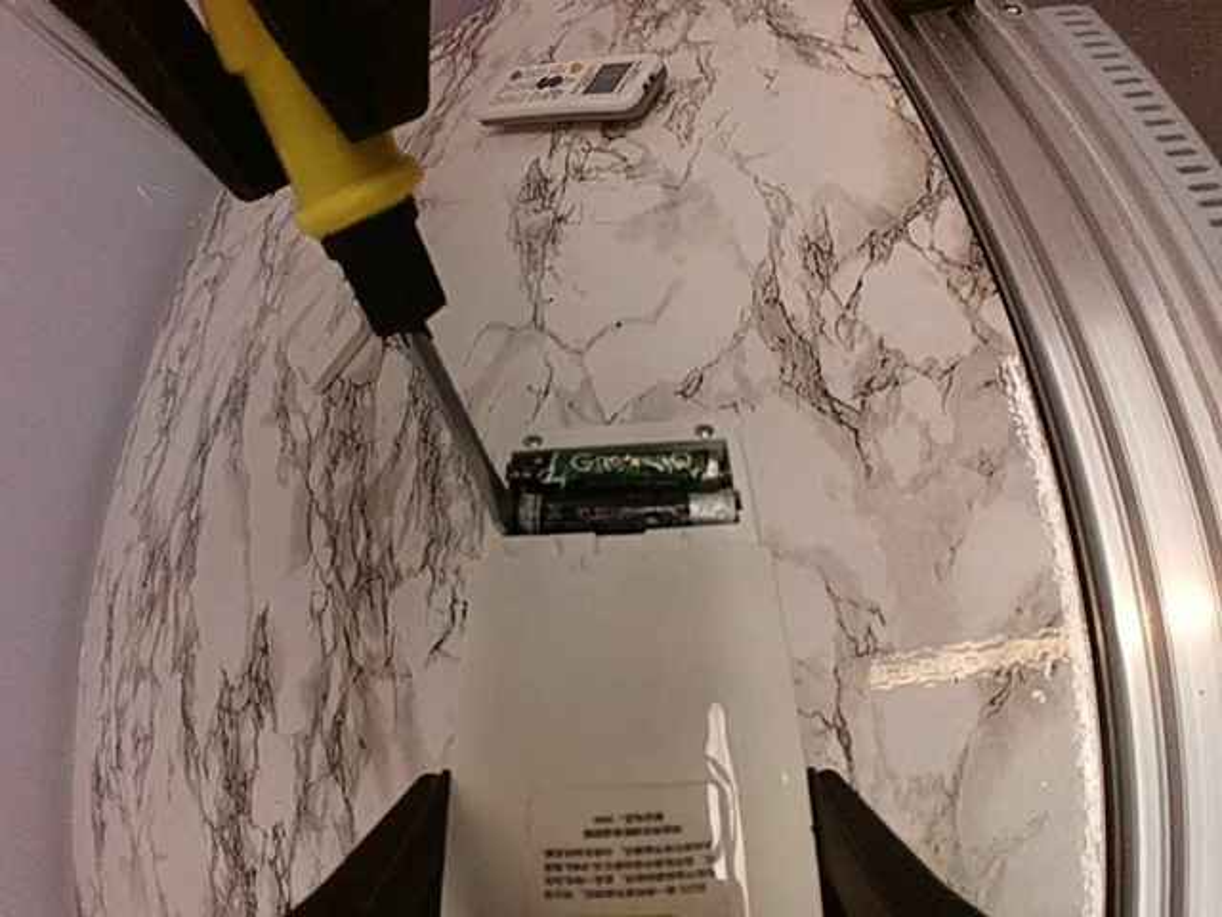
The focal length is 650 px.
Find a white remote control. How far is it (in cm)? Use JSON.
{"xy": [617, 86], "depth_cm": 32.0}
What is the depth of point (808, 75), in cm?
29.4
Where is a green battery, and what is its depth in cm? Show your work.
Location: (659, 467)
Edges: (508, 466), (728, 466)
Size in pixels = 728 - 508 = 220 px
True size ≈ 4.4 cm
Distance from the camera = focal length * true size / size in pixels = 650 * 4.4 / 220 = 13.0 cm
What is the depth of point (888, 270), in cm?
23.6
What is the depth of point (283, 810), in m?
0.27
